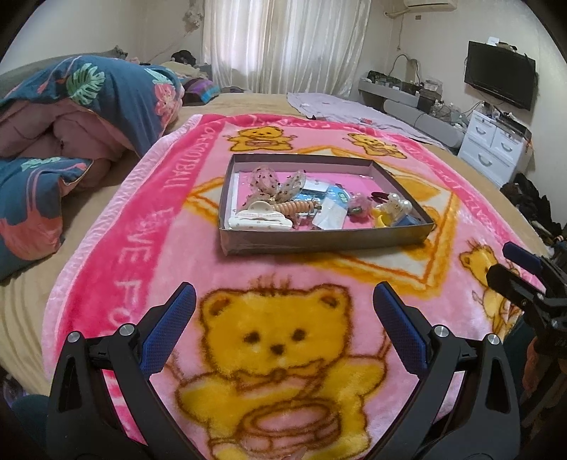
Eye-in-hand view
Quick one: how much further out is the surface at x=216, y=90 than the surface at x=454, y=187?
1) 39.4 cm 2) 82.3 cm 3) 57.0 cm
2) 82.3 cm
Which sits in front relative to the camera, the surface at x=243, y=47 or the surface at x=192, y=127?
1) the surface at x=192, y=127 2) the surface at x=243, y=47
1) the surface at x=192, y=127
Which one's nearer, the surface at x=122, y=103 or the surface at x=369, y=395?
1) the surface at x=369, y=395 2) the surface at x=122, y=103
1) the surface at x=369, y=395
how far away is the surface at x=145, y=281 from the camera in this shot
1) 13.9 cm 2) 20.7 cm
2) 20.7 cm
